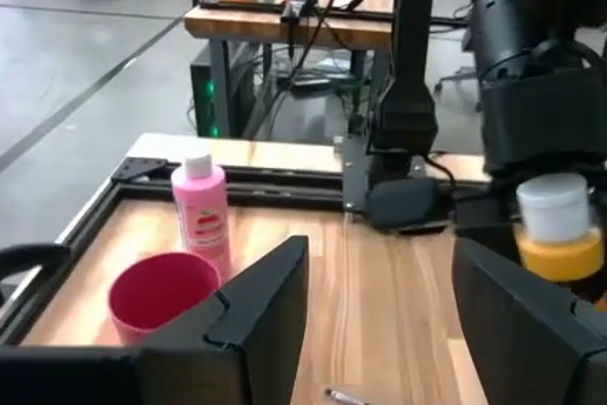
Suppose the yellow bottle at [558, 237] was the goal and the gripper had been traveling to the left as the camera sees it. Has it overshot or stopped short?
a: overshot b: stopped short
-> a
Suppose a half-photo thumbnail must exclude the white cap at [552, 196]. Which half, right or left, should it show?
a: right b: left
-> b
